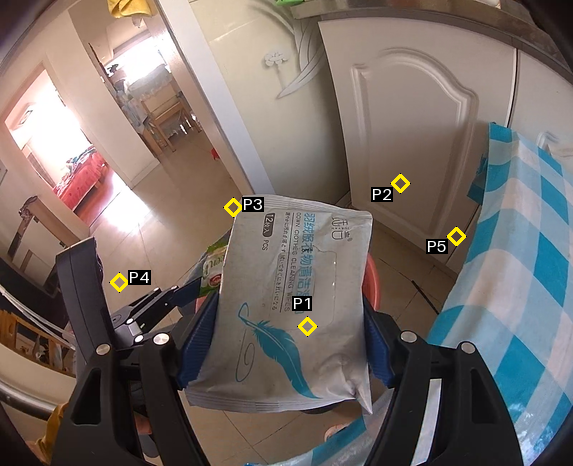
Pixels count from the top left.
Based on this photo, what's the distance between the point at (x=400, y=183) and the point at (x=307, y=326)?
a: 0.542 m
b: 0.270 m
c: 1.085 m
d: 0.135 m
a
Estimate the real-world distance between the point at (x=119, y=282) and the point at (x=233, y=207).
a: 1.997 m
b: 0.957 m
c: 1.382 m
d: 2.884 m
b
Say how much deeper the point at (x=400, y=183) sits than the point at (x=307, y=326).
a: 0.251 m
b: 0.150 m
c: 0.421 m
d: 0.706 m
c
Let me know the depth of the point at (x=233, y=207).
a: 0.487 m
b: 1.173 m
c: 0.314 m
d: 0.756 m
b
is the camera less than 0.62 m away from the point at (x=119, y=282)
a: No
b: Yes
a
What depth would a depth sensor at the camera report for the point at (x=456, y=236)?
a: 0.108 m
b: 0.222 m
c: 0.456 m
c
